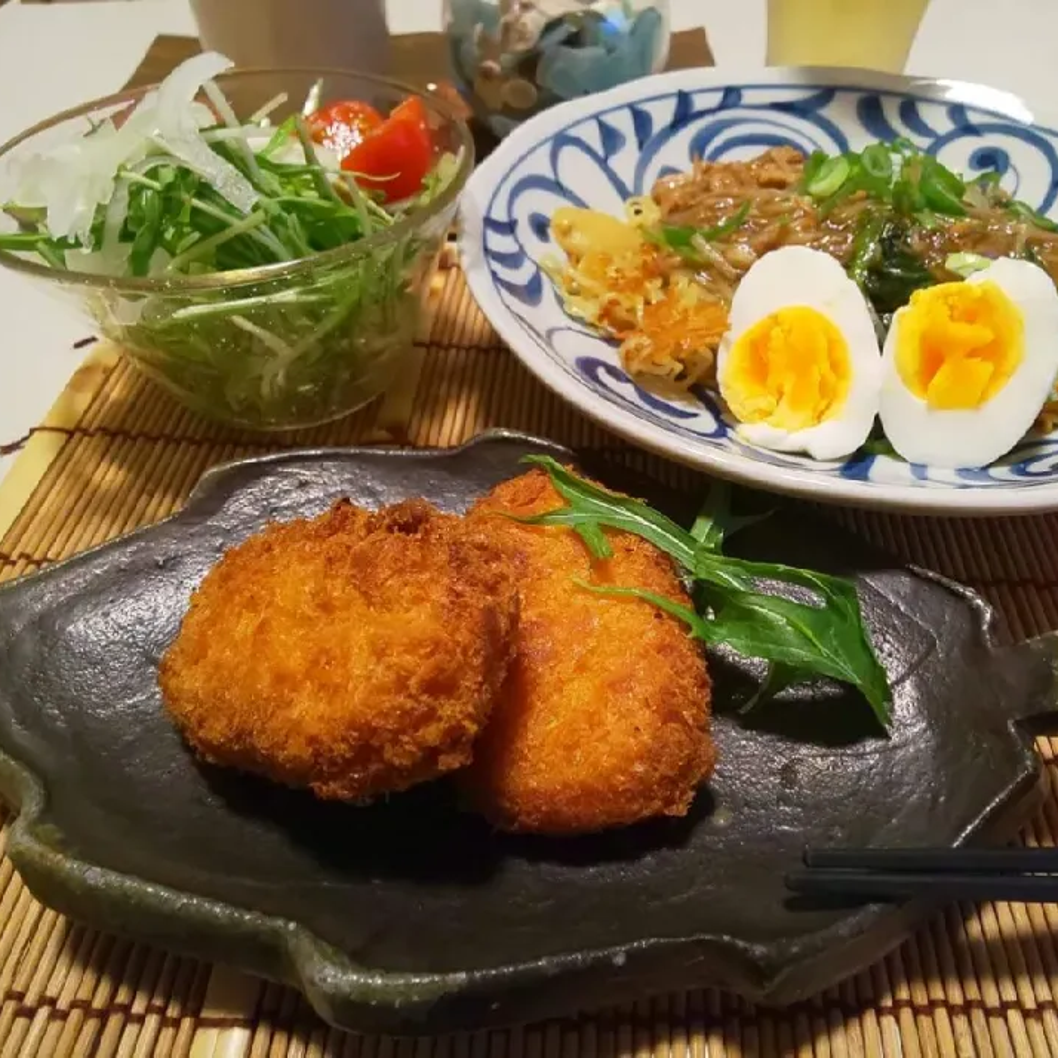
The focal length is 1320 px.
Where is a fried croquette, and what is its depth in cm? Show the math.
Position in the image: (347, 651)
Edge pixels: (166, 707), (513, 594)
Apparent size = √((513 - 166)² + (707 - 594)²) = 365 px
Actual size ≈ 7.0 cm
Depth = focal length × actual size / apparent size = 1320 × 7.0 / 365 = 25.3 cm
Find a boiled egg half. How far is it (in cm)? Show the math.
Position in the image: (800, 356)
Edge pixels: (787, 246), (814, 458)
Apparent size = √((814 - 787)² + (458 - 246)²) = 214 px
Actual size ≈ 5.5 cm
Depth = focal length × actual size / apparent size = 1320 × 5.5 / 214 = 33.9 cm
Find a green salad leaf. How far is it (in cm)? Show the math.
Position in the image: (732, 589)
Edge pixels: (525, 461), (889, 689)
Apparent size = √((889 - 525)² + (689 - 461)²) = 430 px
Actual size ≈ 8.9 cm
Depth = focal length × actual size / apparent size = 1320 × 8.9 / 430 = 27.3 cm
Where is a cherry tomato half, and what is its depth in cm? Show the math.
Position in the image: (394, 153)
Edge pixels: (372, 188), (423, 105)
Apparent size = √((423 - 372)² + (188 - 105)²) = 97 px
Actual size ≈ 2.7 cm
Depth = focal length × actual size / apparent size = 1320 × 2.7 / 97 = 36.7 cm
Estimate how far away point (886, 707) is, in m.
0.265
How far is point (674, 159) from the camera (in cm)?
42.3
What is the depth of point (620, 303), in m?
0.364
